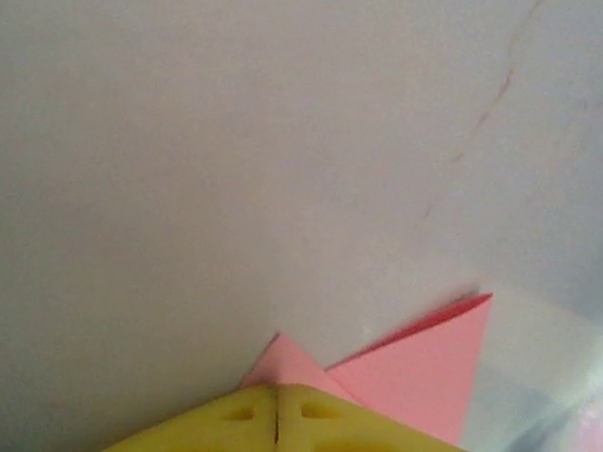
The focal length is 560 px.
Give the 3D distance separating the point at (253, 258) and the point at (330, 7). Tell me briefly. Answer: The vector from the point at (253, 258) to the point at (330, 7) has a length of 37mm.
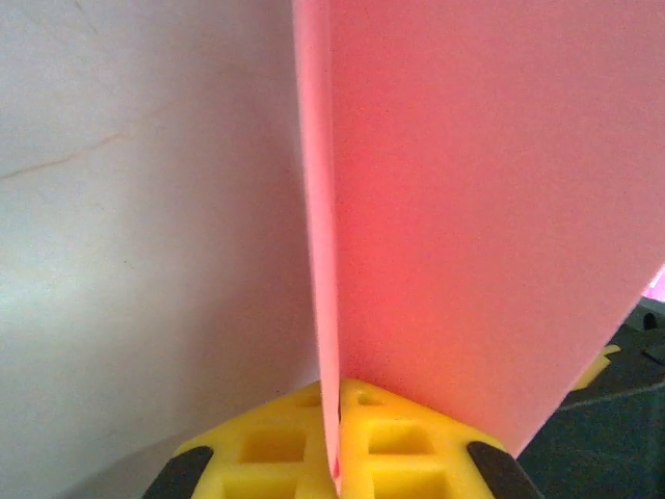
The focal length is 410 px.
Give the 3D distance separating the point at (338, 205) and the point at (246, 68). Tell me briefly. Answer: The vector from the point at (338, 205) to the point at (246, 68) has a length of 37mm.
